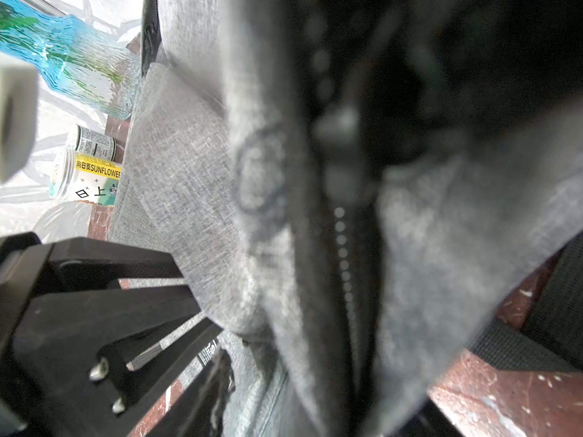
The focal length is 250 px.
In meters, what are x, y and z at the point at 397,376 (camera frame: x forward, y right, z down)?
(0.066, 0.029, 0.041)

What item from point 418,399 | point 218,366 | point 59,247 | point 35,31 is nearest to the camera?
point 418,399

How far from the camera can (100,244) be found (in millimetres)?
120

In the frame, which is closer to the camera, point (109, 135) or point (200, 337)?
point (200, 337)

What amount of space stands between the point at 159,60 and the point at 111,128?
492 millimetres

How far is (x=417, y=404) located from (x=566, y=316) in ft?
0.33

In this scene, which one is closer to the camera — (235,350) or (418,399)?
(418,399)

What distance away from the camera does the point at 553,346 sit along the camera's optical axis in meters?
0.11

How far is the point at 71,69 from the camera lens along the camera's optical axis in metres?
0.41

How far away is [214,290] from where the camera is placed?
4.09 inches

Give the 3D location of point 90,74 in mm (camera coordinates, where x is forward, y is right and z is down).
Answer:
(430, -337, -227)

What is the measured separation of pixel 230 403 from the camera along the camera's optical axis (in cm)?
12.8

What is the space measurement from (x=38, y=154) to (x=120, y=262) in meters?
0.65

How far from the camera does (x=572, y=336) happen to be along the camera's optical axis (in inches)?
4.17

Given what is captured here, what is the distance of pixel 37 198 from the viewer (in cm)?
54.2

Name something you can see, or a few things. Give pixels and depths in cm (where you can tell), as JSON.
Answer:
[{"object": "can", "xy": [88, 177], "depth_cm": 42.7}, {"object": "red marble floor", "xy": [527, 397], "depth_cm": 11.5}, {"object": "grey backpack", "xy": [187, 181], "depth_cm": 12.2}, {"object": "blue glass vase", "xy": [73, 64]}]

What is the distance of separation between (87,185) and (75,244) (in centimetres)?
39.9

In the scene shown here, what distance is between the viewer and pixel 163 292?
0.10m
